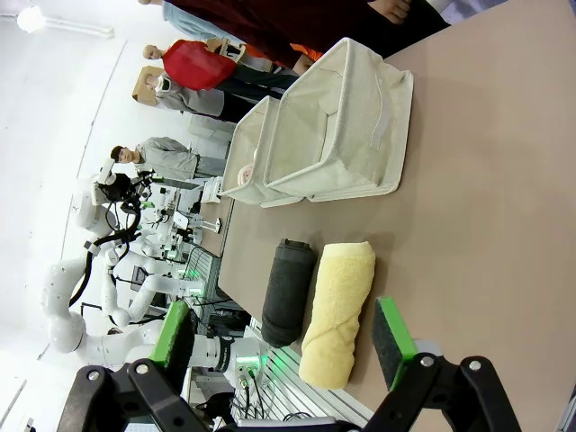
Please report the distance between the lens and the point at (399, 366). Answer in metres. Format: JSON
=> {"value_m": 0.098}
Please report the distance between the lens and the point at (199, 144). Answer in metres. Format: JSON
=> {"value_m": 4.266}
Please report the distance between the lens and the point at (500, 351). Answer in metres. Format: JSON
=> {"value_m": 0.270}
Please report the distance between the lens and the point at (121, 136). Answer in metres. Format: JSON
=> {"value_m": 3.937}
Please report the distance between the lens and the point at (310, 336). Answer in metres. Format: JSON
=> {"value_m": 0.464}
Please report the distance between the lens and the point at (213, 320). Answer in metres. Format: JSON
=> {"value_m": 2.107}
